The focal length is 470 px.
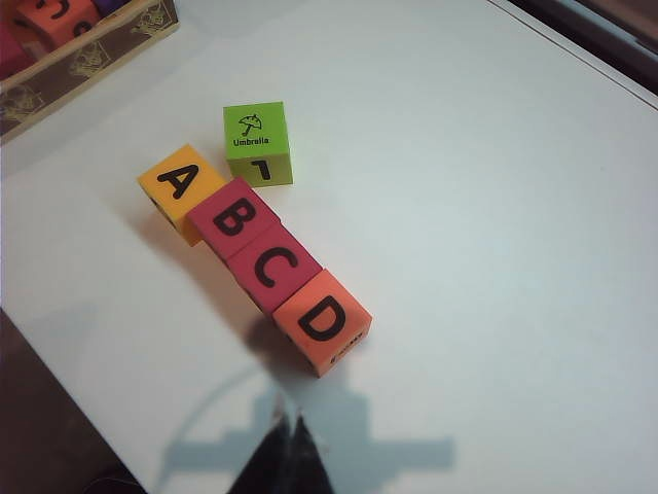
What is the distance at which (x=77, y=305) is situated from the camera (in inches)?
14.84

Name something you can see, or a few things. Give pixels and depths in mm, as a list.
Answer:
- orange block (324, 322): 323 mm

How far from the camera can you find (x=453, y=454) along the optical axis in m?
0.34

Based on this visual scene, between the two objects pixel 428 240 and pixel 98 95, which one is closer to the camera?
pixel 428 240

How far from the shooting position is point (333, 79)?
1.537ft

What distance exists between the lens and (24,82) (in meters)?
0.41

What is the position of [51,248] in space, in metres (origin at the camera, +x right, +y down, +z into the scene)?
(-0.238, 0.003, 0.395)

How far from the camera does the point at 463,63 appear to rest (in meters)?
0.48

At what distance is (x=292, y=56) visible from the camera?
1.575 ft

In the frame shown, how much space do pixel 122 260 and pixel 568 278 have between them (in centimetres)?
37.1

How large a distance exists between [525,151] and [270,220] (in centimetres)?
25.2

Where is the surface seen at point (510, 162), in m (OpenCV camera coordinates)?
(0.162, -0.077, 0.434)

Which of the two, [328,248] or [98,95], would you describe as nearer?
[328,248]

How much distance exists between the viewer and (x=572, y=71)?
1.560ft

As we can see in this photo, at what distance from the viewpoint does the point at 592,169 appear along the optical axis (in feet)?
1.42

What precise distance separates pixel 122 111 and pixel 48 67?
0.07m

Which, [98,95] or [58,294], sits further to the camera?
[98,95]

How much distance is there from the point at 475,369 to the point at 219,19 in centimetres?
43.0
